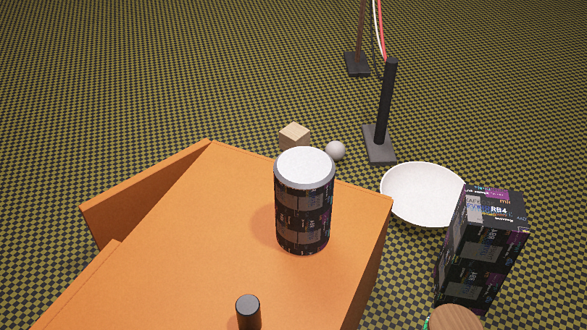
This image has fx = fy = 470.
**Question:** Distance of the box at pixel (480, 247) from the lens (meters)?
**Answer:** 0.607

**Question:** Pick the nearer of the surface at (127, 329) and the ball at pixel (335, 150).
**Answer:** surface at (127, 329)

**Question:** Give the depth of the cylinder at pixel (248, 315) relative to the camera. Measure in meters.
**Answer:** 0.459

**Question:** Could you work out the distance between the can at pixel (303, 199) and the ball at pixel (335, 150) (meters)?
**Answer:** 0.452

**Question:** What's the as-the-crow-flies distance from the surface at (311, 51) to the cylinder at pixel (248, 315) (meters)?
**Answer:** 0.935

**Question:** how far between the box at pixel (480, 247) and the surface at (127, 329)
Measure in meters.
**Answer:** 0.433

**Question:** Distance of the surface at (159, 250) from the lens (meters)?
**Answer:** 0.567

